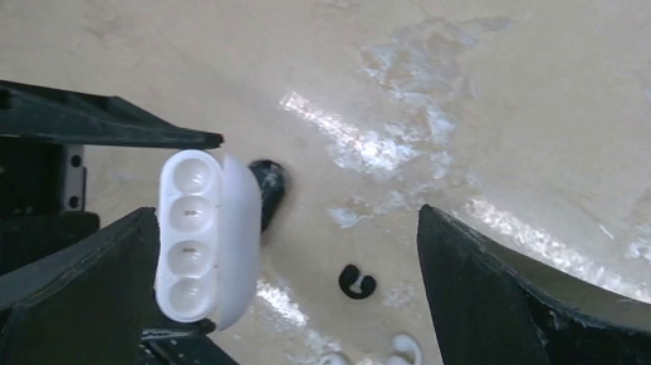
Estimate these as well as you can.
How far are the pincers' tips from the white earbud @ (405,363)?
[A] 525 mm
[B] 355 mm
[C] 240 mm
C
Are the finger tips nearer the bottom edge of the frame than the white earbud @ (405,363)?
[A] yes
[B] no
B
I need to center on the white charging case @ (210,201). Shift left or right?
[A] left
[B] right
A
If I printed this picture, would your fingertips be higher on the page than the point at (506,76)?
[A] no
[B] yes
A
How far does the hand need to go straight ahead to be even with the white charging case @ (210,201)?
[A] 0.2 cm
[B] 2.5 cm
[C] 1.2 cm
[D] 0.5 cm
B
